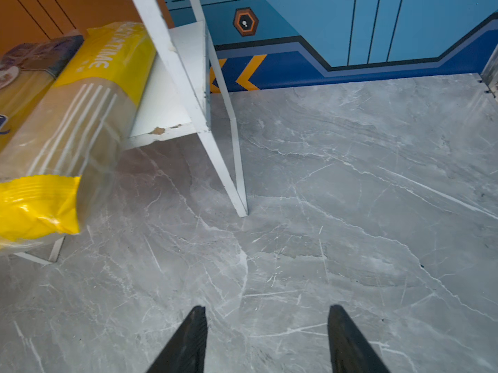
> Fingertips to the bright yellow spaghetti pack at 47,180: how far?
13.8 cm from the fingertips.
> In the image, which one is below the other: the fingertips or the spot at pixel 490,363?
The spot at pixel 490,363 appears below the fingertips in the image.
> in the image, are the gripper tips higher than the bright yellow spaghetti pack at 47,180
No.
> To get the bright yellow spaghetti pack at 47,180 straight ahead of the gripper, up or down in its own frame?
You'd move up.
